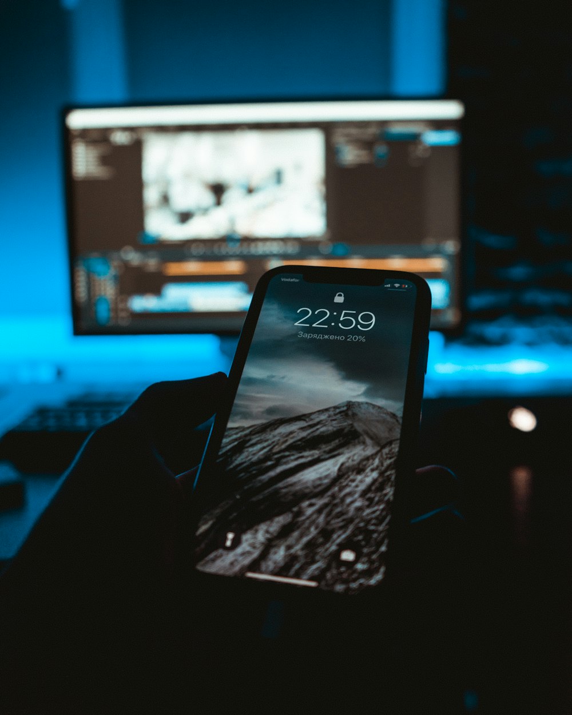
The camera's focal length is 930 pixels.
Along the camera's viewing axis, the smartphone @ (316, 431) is 39.6 cm out.
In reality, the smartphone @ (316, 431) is 8.4 cm wide.
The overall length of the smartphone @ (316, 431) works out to 13.8 cm.
